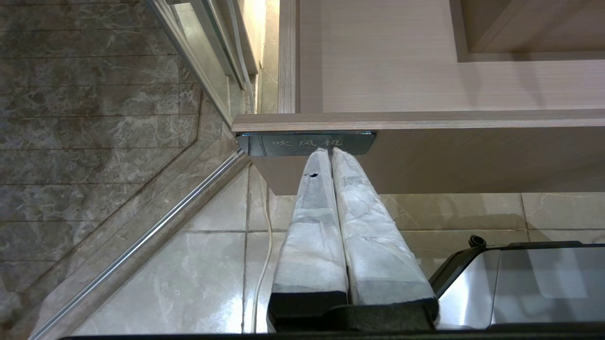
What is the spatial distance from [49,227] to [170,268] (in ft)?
0.847

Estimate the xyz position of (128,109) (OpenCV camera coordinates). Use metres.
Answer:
(-0.380, -0.146, 0.685)

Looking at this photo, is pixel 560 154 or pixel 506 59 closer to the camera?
pixel 560 154

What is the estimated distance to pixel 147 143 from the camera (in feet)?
2.172

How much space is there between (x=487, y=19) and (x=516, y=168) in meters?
0.212

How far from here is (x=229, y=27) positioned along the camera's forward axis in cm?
52.8

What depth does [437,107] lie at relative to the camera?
1.372ft

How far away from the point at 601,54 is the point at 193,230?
28.78 inches

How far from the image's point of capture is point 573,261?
0.381 metres

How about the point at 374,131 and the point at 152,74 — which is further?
the point at 152,74

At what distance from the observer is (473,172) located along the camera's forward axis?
1.026ft

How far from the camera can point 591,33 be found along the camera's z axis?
0.404 m

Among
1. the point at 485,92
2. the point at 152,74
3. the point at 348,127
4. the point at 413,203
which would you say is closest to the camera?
the point at 348,127

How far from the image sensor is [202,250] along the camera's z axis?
0.616m

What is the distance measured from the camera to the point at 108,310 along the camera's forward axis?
59.4 cm

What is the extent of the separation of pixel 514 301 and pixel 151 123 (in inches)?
28.06

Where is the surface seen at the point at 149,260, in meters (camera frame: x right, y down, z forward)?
(-0.297, 0.169, 0.610)

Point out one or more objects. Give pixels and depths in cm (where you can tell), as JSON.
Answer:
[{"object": "white cable", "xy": [270, 236]}, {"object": "dark label plate", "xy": [306, 142], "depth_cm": 22.8}]
